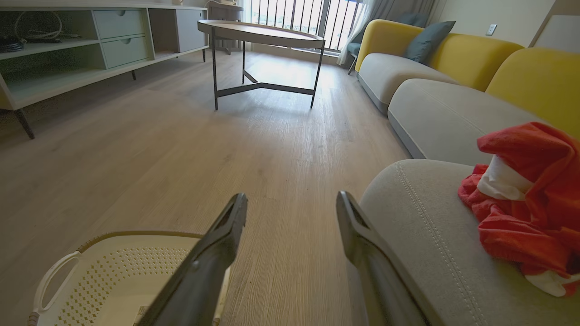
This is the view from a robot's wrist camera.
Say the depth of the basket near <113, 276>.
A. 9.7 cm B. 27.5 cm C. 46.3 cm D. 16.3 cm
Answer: C
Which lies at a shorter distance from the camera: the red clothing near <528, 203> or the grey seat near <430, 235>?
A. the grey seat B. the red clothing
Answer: B
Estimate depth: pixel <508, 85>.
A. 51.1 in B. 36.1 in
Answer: A
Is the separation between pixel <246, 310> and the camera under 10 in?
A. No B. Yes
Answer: A
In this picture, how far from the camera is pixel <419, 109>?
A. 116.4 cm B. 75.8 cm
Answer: A
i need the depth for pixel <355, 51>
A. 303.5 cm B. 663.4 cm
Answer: A
